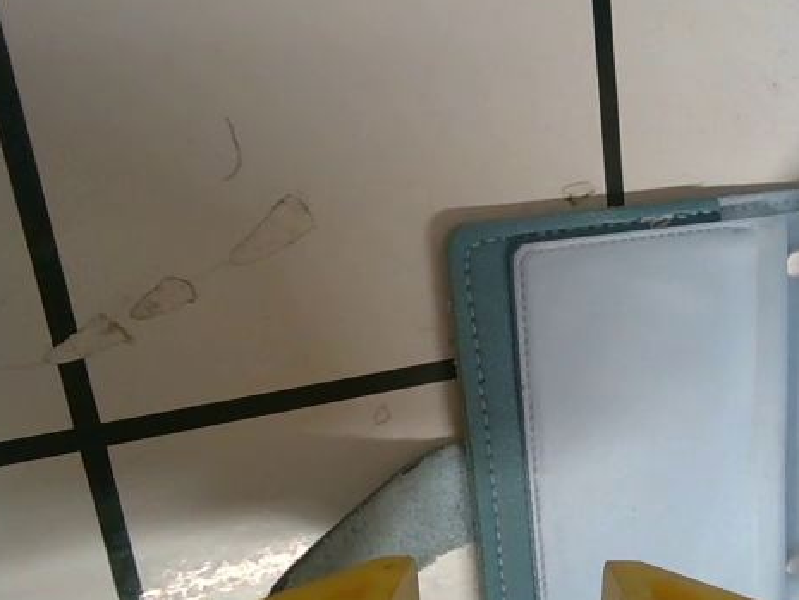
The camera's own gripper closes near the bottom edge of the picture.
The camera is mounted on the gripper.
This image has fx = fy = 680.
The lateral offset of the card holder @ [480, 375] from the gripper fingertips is 5 mm to the left.
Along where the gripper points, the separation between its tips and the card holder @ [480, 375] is 45 mm.
